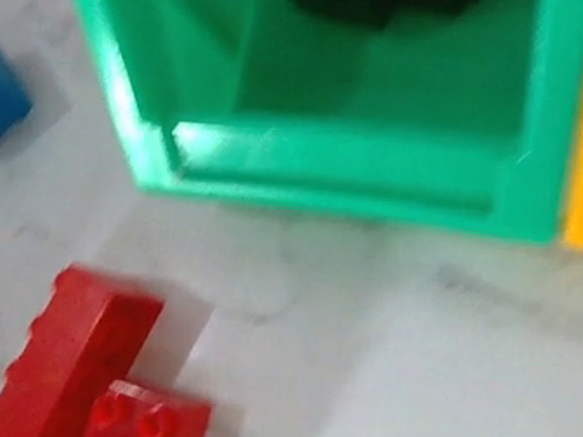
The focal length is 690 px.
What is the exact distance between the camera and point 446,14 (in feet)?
0.702

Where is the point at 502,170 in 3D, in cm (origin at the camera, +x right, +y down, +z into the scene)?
(4.9, -1.1, 15.9)

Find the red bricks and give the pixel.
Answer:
(73, 354)

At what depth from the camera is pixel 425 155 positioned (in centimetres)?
16.6

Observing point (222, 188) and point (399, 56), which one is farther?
point (399, 56)

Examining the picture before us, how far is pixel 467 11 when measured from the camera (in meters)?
0.214

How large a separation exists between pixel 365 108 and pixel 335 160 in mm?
48

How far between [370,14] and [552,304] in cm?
10.2

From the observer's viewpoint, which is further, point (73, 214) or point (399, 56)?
point (73, 214)

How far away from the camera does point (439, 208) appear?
17.3cm

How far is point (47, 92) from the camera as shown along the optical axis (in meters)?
0.263

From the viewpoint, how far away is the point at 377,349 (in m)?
0.203

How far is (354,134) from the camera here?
0.170 meters

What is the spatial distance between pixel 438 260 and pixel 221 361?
7.6cm

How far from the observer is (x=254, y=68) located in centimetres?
23.3

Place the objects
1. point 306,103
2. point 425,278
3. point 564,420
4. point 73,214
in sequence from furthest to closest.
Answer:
point 73,214, point 306,103, point 425,278, point 564,420

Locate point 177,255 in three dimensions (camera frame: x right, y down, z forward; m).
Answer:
(-0.038, 0.013, 0.231)

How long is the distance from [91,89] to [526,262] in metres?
0.167

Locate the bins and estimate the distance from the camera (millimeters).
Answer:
(332,156), 177 millimeters
